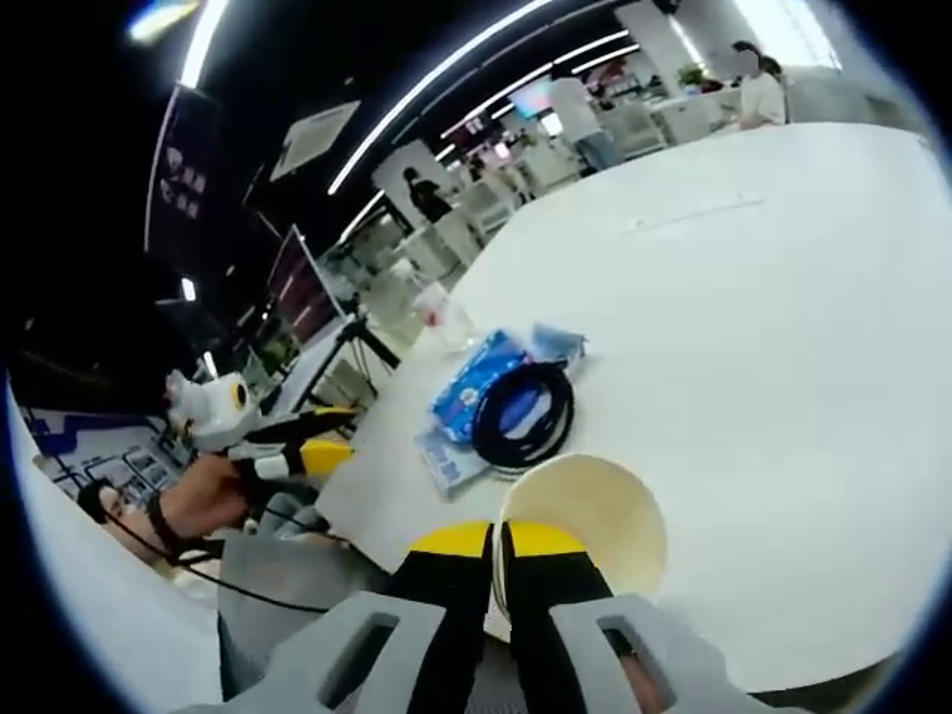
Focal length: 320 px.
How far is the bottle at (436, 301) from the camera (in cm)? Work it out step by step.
Actual span ~ 5.8 cm
Edge pixels: (418, 316), (447, 293)
Apparent span = sqrt((447 - 418)**2 + (316 - 293)**2) = 37 px
Depth = focal length * actual span / apparent span = 320 * 5.8 / 37 = 50.2 cm
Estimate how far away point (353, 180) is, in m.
4.040
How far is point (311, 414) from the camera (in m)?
0.318
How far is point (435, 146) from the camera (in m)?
3.841
